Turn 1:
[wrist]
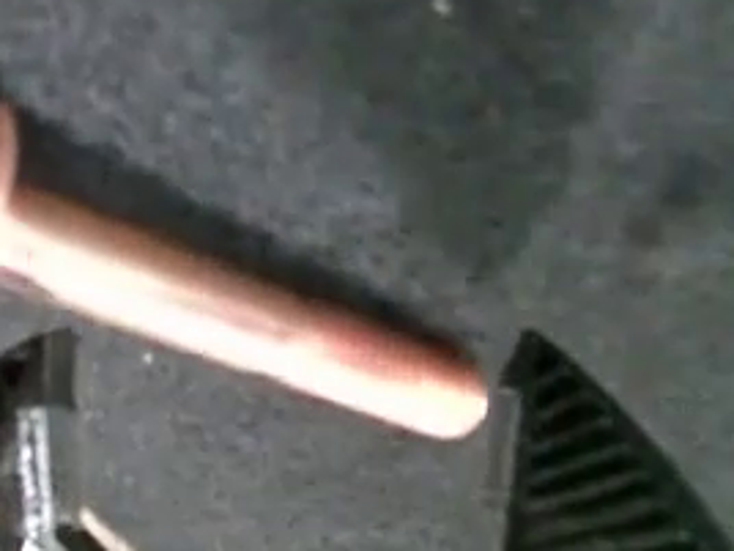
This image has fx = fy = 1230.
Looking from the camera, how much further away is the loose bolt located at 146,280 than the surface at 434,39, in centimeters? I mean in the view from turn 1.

2.5

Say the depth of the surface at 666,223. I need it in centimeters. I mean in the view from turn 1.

13.0

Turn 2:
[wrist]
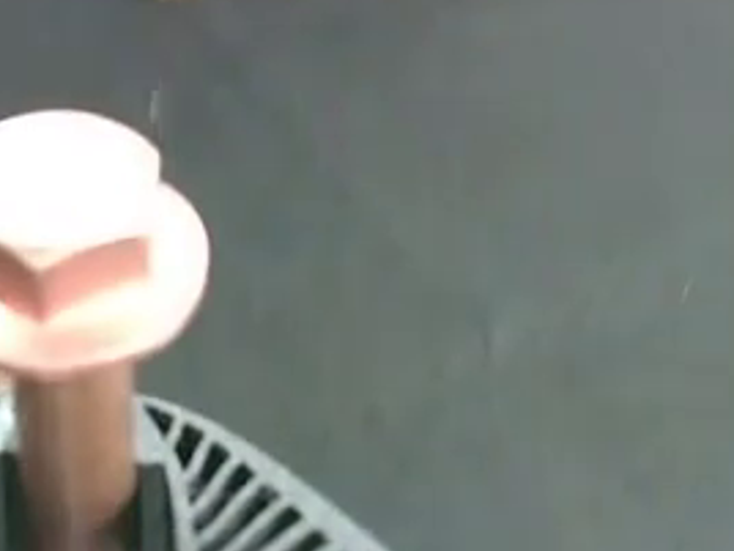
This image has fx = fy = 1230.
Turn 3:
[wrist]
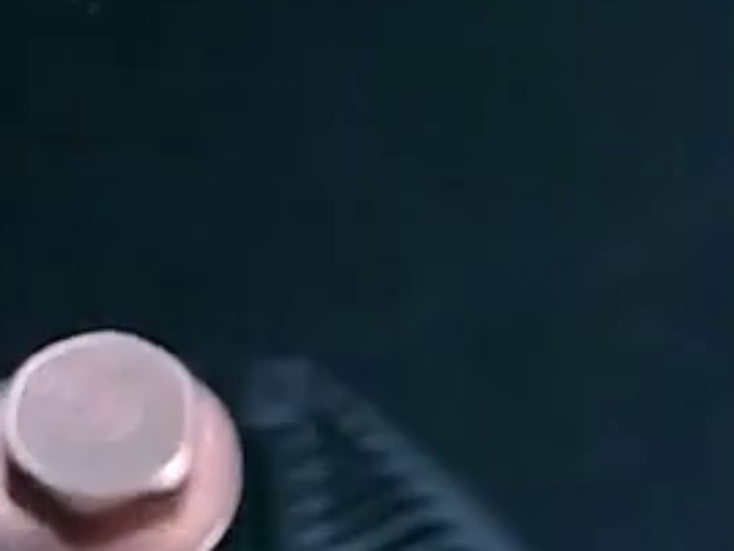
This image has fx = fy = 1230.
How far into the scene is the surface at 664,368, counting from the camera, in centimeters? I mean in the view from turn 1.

15.8

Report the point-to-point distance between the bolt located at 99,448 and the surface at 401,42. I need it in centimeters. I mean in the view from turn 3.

40.1

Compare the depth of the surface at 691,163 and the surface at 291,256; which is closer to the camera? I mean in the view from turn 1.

surface at 691,163

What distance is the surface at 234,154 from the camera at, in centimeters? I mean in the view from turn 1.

12.5

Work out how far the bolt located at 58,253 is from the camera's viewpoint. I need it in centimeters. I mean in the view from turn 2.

9.1

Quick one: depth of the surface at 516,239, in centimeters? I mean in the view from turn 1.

13.5

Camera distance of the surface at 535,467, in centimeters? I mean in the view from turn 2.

35.6

